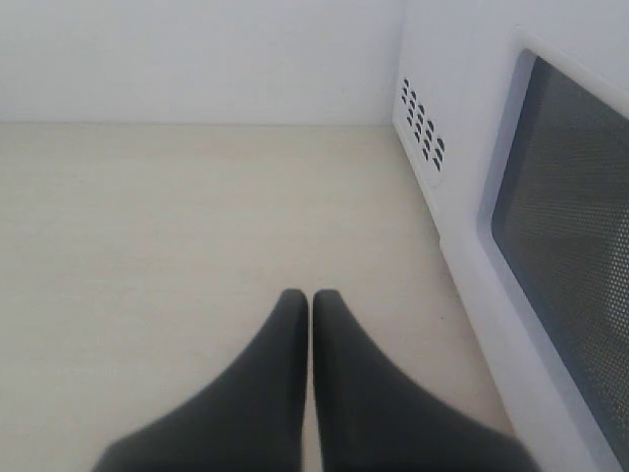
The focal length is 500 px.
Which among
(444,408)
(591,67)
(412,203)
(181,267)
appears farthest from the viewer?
(412,203)

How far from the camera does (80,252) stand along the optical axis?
17.41 inches

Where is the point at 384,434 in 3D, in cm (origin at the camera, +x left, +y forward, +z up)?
(-0.8, 5.8, -2.2)

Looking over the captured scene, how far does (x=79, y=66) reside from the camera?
1.996 ft

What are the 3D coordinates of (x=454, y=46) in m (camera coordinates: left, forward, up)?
(-0.114, 0.405, 0.155)

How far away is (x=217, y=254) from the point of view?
0.444m

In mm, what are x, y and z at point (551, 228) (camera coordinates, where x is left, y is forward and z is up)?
(-124, 265, 4)

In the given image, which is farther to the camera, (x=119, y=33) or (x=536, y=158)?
(x=119, y=33)

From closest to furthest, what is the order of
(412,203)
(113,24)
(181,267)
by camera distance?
(181,267), (412,203), (113,24)

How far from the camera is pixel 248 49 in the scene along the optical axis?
60.3 cm

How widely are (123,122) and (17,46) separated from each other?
14.2 centimetres

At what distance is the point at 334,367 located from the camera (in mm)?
80

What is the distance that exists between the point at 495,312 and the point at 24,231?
40.9 centimetres

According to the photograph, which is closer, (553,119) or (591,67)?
(591,67)

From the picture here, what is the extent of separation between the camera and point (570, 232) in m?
0.247

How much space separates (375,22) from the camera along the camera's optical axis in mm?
590

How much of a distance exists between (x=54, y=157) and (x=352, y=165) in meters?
0.347

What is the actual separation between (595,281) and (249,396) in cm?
20.8

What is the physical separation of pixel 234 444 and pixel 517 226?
28.2 cm

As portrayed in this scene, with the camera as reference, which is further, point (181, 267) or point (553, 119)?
point (181, 267)

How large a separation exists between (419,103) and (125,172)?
0.329 meters

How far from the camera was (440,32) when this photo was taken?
44.5 cm

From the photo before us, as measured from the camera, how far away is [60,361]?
13.55 inches
